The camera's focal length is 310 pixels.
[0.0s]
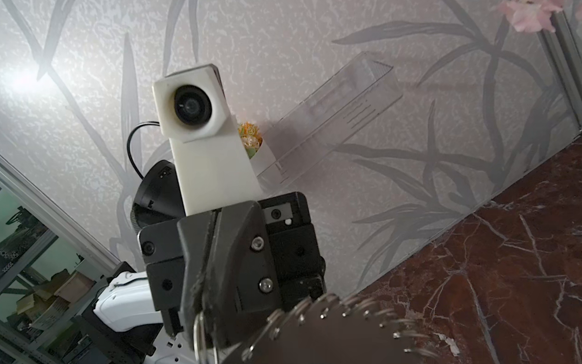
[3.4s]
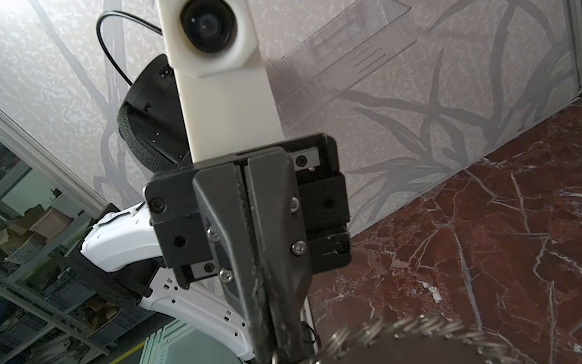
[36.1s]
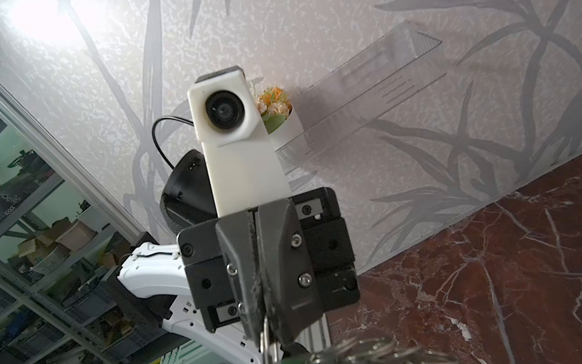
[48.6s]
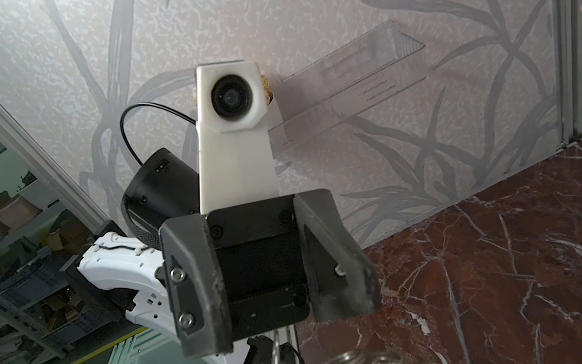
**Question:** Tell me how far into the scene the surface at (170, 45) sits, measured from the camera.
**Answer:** Somewhere near 57.0 cm.

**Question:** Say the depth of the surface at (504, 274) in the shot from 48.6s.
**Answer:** Approximately 55.8 cm.

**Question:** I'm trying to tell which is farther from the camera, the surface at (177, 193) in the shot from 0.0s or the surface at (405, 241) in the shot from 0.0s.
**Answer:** My answer is the surface at (405, 241) in the shot from 0.0s.

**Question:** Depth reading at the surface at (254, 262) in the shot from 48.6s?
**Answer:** It's roughly 17.3 cm from the lens.

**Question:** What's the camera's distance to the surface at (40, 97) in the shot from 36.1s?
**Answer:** I'd estimate 61.4 cm.

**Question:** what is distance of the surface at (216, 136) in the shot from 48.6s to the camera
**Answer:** I'd estimate 17.2 cm.

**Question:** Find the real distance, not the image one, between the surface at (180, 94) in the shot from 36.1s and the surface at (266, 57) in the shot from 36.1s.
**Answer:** I'd say 18.8 cm.

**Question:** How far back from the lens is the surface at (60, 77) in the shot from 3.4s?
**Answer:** 58.3 cm or so.

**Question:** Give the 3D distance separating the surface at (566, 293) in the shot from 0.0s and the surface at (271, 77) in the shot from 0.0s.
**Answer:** Approximately 58.6 cm.

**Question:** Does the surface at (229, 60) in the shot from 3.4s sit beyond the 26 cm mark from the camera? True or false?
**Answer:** false

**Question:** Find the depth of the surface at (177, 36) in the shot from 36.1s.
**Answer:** That's 59.0 cm.

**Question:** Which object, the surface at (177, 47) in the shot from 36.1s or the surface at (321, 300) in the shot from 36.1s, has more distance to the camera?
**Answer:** The surface at (177, 47) in the shot from 36.1s, it's more distant.

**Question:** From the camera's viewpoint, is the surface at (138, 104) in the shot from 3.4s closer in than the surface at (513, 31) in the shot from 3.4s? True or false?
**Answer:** true

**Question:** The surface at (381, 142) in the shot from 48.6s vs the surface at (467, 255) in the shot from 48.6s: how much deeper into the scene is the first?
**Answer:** by 10.1 cm

